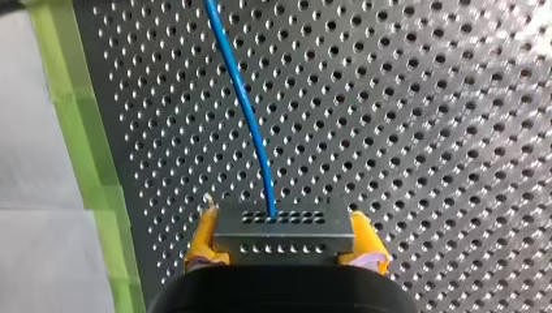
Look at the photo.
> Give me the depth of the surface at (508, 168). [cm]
31.9cm
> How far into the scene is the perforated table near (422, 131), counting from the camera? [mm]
326mm
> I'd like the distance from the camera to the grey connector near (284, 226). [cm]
11.4cm
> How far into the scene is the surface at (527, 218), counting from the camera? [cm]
32.7cm
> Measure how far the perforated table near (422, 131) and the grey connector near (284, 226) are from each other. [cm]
24.7cm
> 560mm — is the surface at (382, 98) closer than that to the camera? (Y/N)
Y
